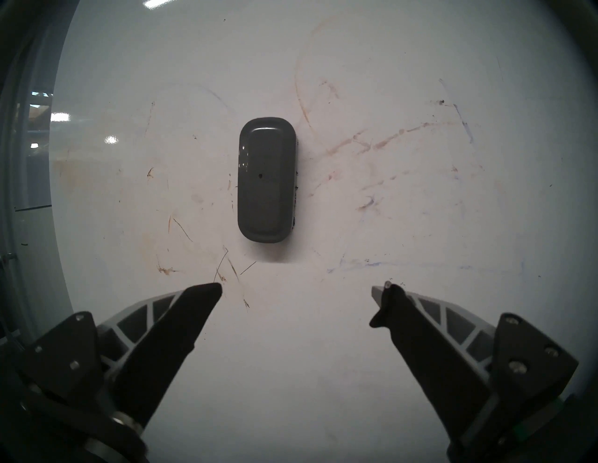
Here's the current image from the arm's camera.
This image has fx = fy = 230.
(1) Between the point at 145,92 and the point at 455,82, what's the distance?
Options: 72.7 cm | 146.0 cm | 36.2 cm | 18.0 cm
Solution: 36.2 cm
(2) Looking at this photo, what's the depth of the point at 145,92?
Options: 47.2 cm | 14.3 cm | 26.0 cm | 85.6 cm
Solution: 26.0 cm
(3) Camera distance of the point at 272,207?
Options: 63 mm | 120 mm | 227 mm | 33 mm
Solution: 227 mm
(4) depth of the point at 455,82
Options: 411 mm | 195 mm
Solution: 195 mm
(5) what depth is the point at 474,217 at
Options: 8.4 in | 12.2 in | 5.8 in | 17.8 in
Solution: 8.4 in
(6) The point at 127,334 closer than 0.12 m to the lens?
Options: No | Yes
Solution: Yes
